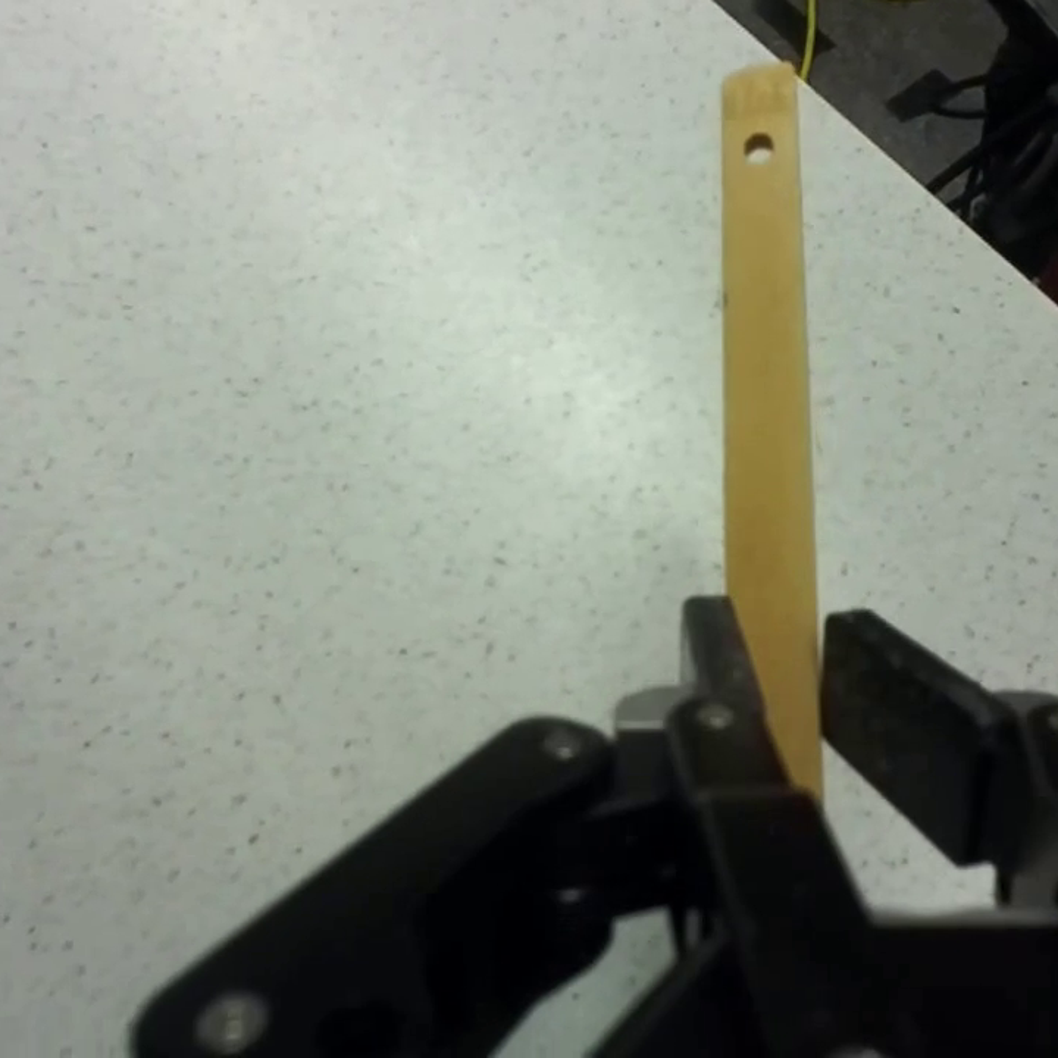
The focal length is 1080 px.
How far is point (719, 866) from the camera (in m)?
0.094
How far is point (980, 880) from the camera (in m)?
0.105
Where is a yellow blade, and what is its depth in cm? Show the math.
Pixel: (766, 343)
Edge pixels: (725, 432), (810, 429)
Apparent span = √((810 - 725)² + (432 - 429)²) = 85 px
Physical span ≈ 1.3 cm
Depth = focal length × physical span / apparent span = 1080 × 1.3 / 85 = 16.5 cm
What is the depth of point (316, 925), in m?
0.092
